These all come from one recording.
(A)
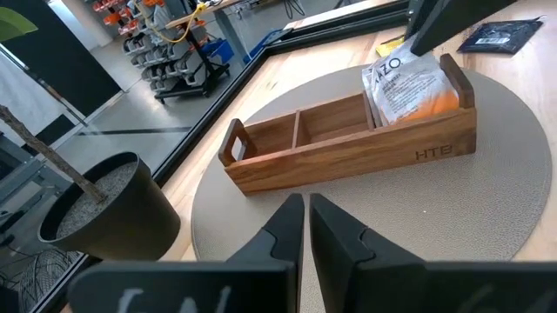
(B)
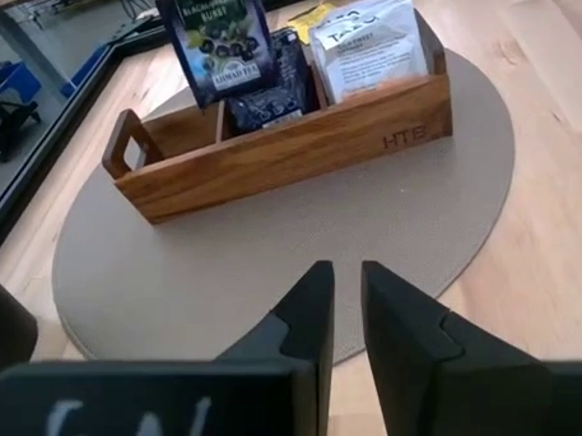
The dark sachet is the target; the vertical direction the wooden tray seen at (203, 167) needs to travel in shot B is up.
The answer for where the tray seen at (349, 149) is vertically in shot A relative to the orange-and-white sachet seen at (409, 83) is down.
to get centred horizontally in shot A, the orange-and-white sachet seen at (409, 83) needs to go left.
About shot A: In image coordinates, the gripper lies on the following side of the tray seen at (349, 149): left.
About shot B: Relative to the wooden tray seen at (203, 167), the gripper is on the right.
